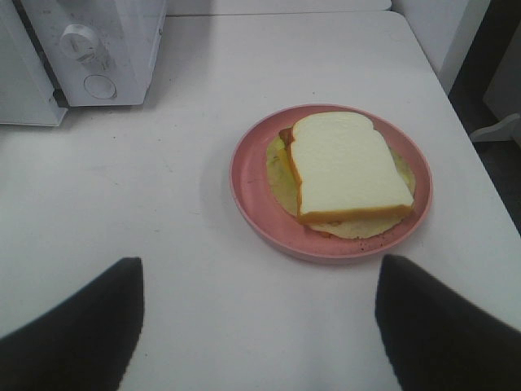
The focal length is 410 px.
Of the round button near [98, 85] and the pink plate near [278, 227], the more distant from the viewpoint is the round button.
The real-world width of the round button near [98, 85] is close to 0.04 meters.
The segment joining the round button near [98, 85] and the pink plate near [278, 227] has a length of 0.28 meters.
